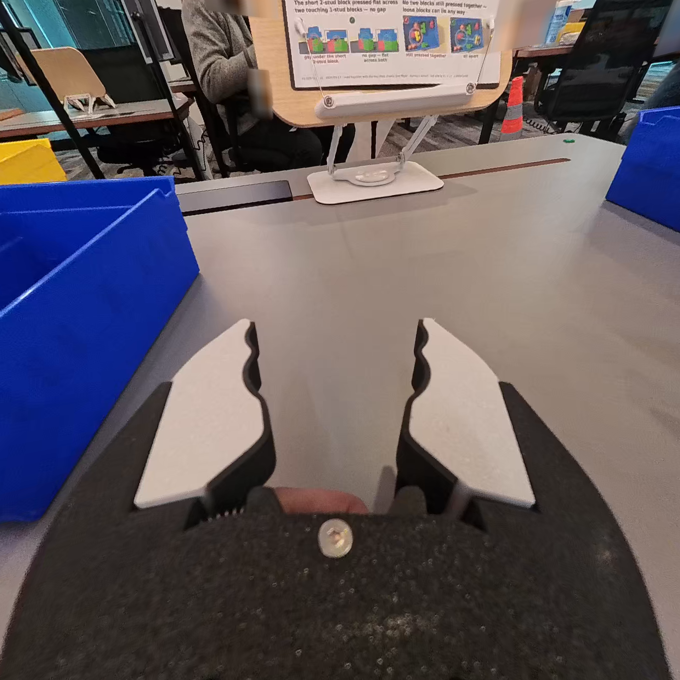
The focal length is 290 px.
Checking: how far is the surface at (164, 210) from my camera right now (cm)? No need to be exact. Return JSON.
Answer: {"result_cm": 27}
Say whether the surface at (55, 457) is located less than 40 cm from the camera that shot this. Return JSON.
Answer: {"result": true}
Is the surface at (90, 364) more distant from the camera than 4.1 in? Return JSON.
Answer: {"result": true}
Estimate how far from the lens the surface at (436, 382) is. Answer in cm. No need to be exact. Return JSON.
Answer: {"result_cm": 9}
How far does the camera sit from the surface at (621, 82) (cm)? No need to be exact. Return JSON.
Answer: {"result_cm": 196}
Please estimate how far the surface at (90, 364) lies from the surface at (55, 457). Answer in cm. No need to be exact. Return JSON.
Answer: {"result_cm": 6}
